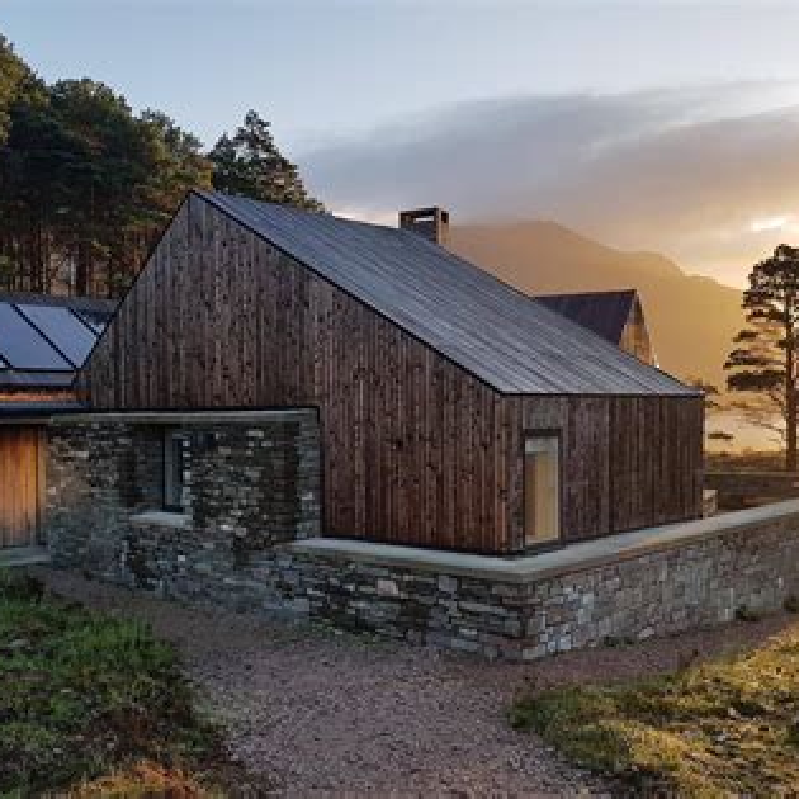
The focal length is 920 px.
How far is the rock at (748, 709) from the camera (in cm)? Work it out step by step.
Edges: (728, 707), (766, 707)
Real size ≈ 34.9 cm
Size in the image = 766 − 728 = 38 px
Depth = focal length × real size ÷ size in the image = 920 × 34.9 ÷ 38 = 844.9 cm
